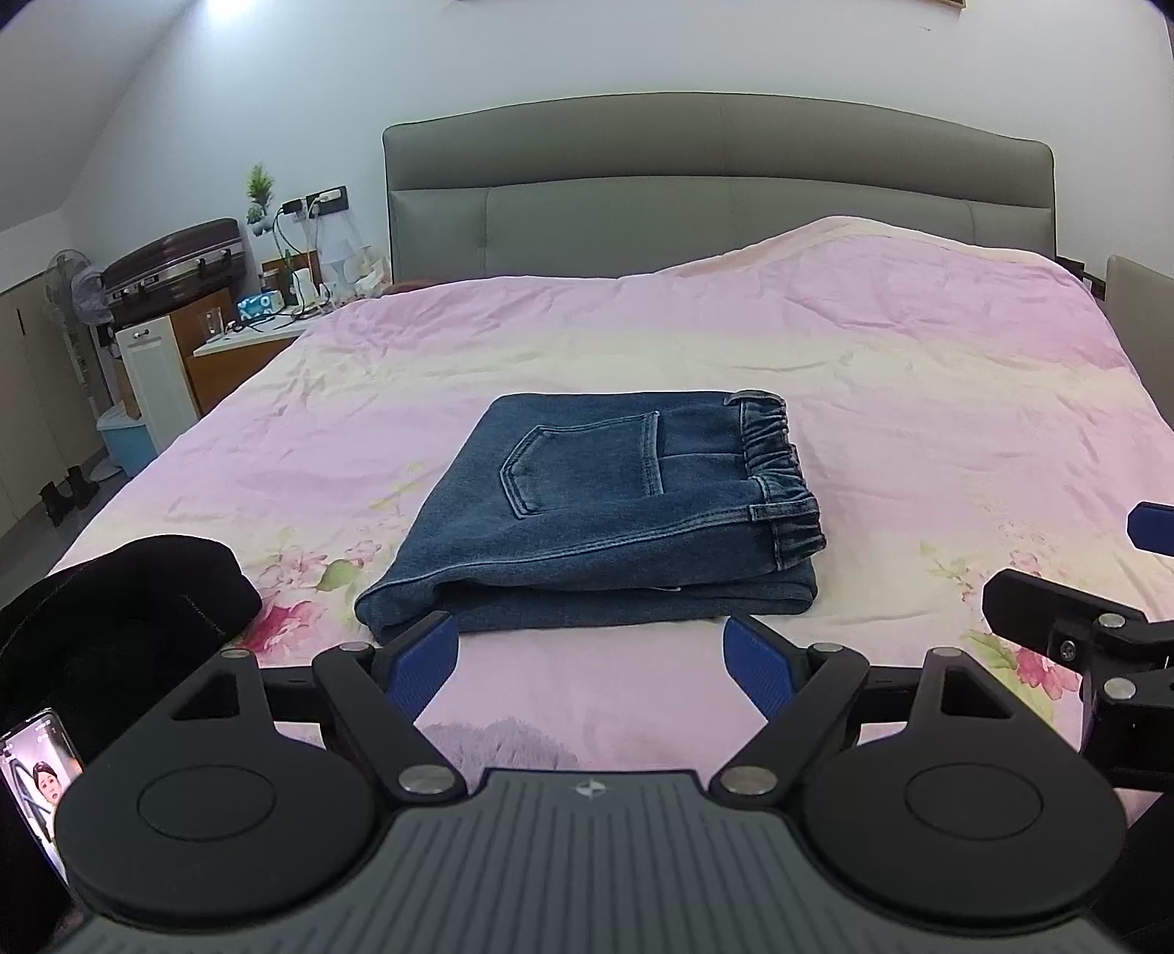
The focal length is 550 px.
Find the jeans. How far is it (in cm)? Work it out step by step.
Position in the image: (598, 514)
Edge pixels: (417, 519), (810, 493)
Span in pixels = sqrt((810 - 417)^2 + (519 - 493)^2) = 394 px
Actual span ≈ 28.1 cm
Distance = focal length * actual span / span in pixels = 550 * 28.1 / 394 = 39.2 cm
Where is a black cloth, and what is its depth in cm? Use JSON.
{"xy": [147, 586], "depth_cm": 28.7}
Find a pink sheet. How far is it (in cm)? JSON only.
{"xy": [880, 381], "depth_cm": 62.2}
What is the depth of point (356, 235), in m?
1.446
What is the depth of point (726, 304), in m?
0.865
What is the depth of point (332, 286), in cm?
148.2
